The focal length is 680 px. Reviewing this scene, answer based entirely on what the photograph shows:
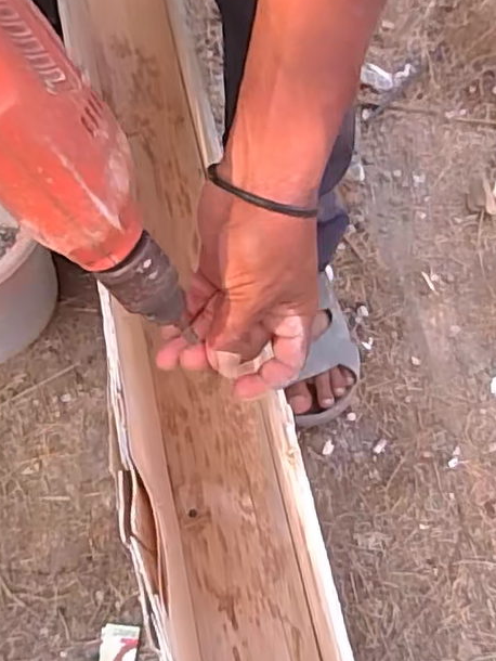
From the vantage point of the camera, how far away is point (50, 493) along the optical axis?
744mm

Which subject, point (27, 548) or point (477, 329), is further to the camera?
point (477, 329)

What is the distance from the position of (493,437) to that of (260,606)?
32.3 cm

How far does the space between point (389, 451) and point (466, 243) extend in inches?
12.26

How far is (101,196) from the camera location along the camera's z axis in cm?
29.0

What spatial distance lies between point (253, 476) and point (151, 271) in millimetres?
361

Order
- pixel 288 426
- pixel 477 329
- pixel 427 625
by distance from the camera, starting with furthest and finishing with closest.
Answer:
pixel 477 329, pixel 427 625, pixel 288 426

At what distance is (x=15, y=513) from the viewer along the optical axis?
0.737 m

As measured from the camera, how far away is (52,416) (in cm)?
79.1

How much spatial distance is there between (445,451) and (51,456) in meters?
0.442

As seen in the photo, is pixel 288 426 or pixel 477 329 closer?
pixel 288 426

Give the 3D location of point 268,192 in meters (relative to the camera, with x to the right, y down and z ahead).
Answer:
(0.010, -0.068, 0.348)

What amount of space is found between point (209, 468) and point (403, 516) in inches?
8.60

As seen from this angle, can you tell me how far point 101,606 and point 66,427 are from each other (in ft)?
0.681

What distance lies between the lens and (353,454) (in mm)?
741

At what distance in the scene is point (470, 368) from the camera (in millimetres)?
771

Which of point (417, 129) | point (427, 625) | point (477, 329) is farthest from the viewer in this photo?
point (417, 129)

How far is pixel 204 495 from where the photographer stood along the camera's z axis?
63.6 centimetres

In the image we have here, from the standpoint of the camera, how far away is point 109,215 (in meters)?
0.294

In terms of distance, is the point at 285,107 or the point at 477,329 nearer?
the point at 285,107

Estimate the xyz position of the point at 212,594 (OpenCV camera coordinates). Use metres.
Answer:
(-0.032, 0.238, 0.591)

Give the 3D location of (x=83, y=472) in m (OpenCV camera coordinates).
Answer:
(-0.182, 0.159, 0.748)

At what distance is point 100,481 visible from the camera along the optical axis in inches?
29.10
